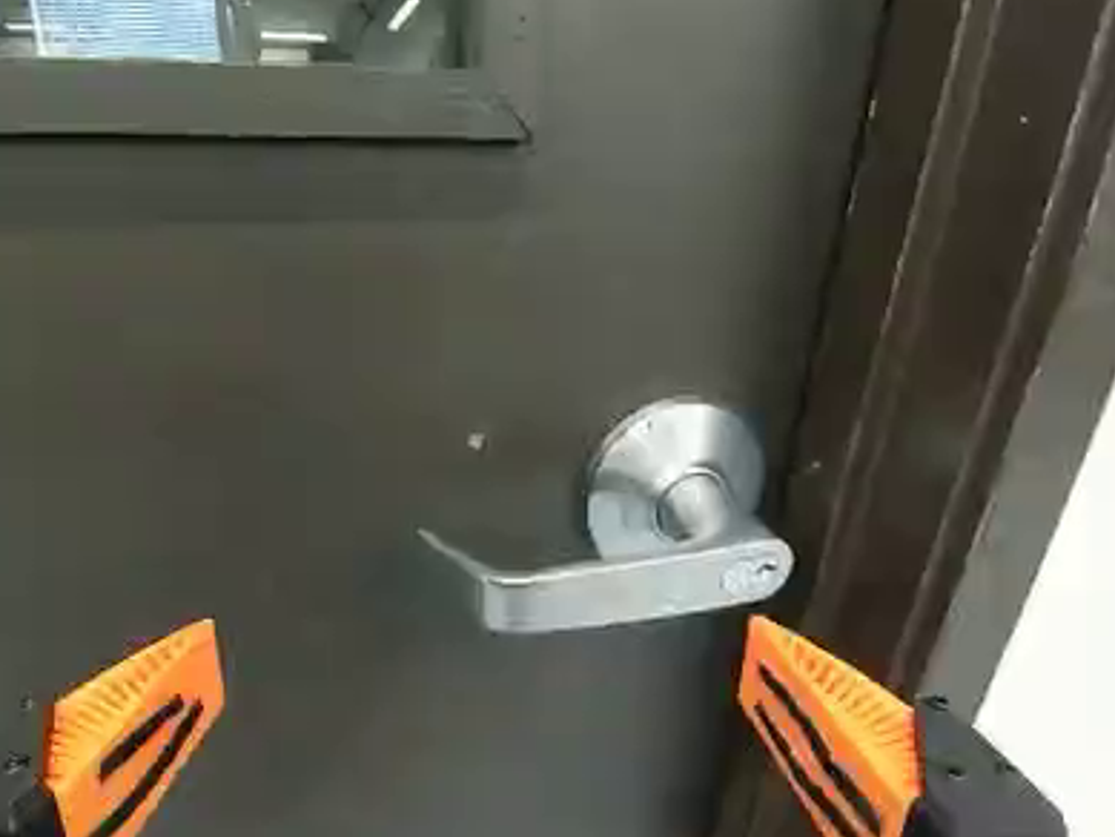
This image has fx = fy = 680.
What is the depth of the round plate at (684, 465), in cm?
31.4
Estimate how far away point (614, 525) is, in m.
0.31
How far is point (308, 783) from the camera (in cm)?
34.4
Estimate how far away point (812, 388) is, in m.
0.31
